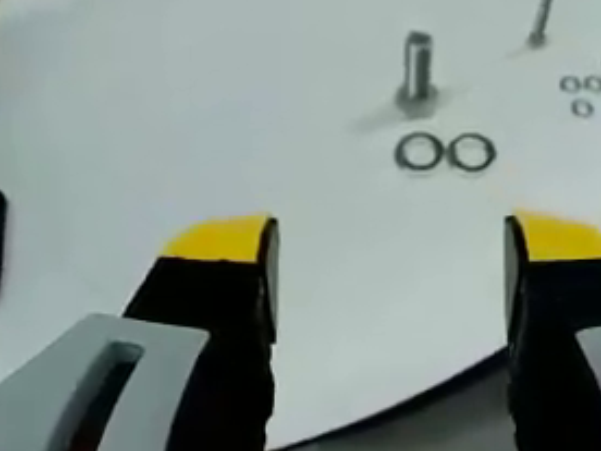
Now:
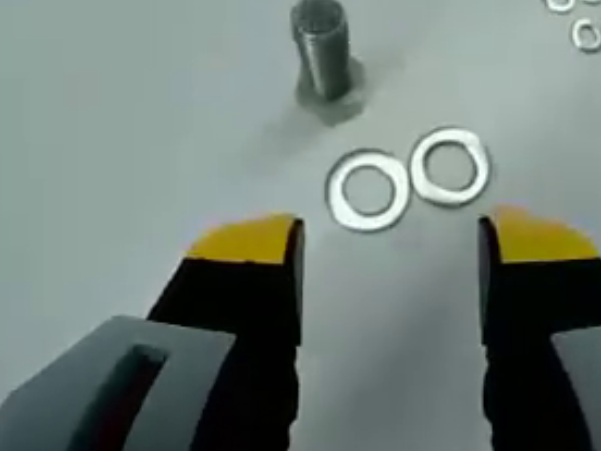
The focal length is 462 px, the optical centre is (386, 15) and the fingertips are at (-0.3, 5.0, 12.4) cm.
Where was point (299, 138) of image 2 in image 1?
[385, 122]
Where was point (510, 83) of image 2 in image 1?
[524, 120]
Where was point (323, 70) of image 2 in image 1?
[415, 76]
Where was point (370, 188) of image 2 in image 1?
[422, 153]
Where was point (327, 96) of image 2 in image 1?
[413, 97]
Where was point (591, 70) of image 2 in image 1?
[580, 127]
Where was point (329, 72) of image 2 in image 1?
[418, 80]
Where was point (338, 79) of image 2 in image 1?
[421, 87]
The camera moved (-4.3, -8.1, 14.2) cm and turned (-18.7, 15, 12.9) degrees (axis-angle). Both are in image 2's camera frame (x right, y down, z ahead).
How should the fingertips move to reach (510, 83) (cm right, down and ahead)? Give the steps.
Same point in image 1: (524, 120)
Lens distortion: small
With the camera's turn undone = (524, 120) rotated by (18.7, -15, -12.9) degrees = (400, -52)
Shift in y = -52 - 83 = -135 px
Pixels from centre = -52 - 15 = -67 px
Depth = (focal length * move down - pixels from centre * move ahead) / shift = (462 * (-8.1) - (-67) * 14.2) / (-135) = (-3742.2 - (-951.4)) / (-135) = -2790.8 / (-135) = 20.7 cm
Right of the camera: about 5.8 cm
Down from the camera: about 3.2 cm
From the fingertips = (right, down, depth) - fingertips = (5.8, 3.2, 20.7) - (-0.3, 5.0, 12.4) = (6.1, -1.8, 8.3) cm
Is that point where the fingertips would close? no
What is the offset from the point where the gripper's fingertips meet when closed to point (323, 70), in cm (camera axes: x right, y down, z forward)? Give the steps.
Same point in image 1: (415, 76)
Lens distortion: small
With the camera's turn undone = (415, 76) rotated by (18.7, -15, -12.9) degrees = (288, -70)
Shift in y = -70 - 70 = -140 px
Pixels from centre = -70 - 15 = -85 px
Depth = (focal length * move down - pixels from centre * move ahead) / shift = (462 * (-8.1) - (-85) * 14.2) / (-140) = (-3742.2 - (-1207)) / (-140) = -2535.2 / (-140) = 18.1 cm
Right of the camera = (x - centre x) * depth / focal length = (323 - 386) * 18.1 / 462 = -2.5 cm
Down from the camera = (y - centre y) * depth / focal length = (70 - 15) * 18.1 / 462 = 2.2 cm
From the fingertips = (right, down, depth) - fingertips = (-2.5, 2.2, 18.1) - (-0.3, 5.0, 12.4) = (-2.2, -2.8, 5.7) cm
Is that point where the fingertips would close? no
